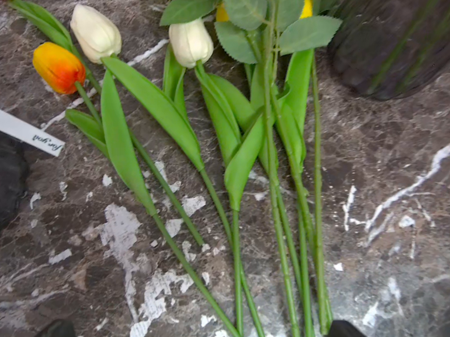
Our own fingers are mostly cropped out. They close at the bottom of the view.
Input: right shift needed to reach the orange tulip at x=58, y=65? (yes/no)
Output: No.
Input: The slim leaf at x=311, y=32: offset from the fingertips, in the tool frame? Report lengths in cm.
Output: Right 9.5 cm, up 9.2 cm and forward 19.5 cm.
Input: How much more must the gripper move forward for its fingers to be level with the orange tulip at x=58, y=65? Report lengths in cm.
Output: 17.6 cm.
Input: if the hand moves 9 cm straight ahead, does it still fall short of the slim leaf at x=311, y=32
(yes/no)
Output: Yes.
